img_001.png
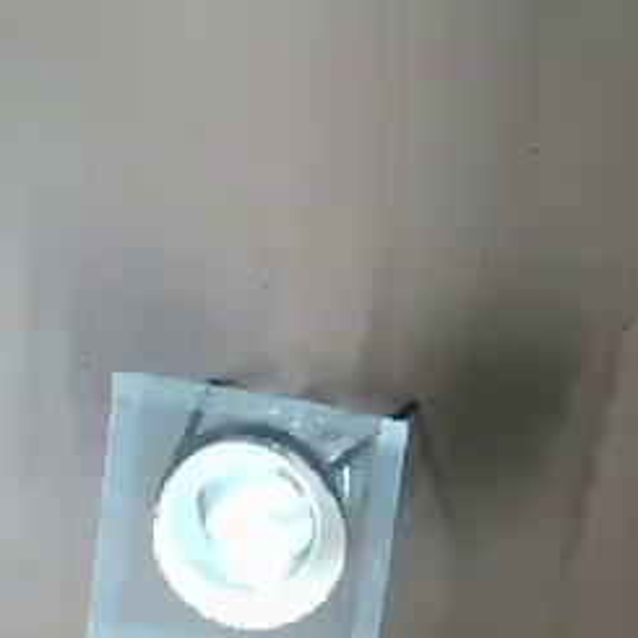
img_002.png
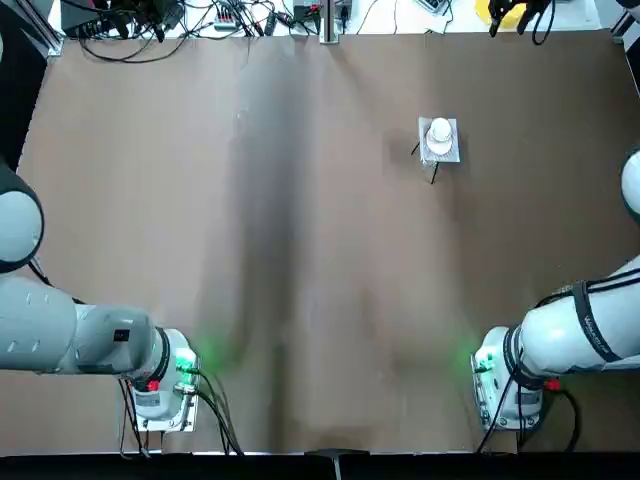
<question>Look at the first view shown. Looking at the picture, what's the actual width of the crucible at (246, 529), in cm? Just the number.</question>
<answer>8.6</answer>
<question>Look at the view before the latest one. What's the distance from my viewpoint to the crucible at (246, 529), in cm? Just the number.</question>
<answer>42.7</answer>
